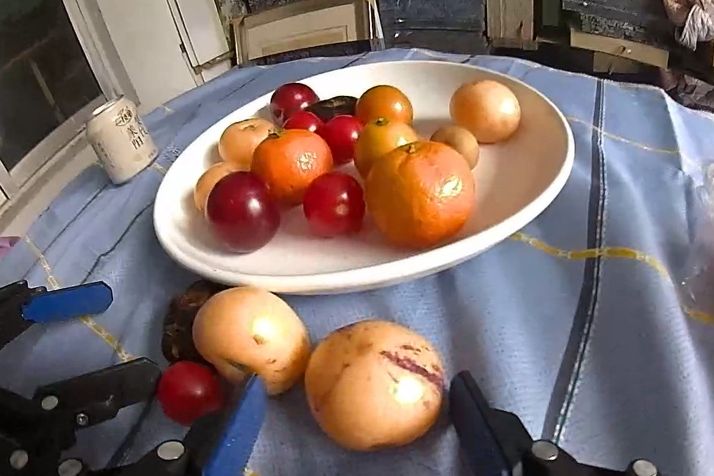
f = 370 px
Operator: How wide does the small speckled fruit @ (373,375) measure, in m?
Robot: 0.043 metres.
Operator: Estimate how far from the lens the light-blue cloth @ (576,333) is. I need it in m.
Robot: 0.128 metres.
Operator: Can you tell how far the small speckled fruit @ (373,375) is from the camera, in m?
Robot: 0.101 metres.
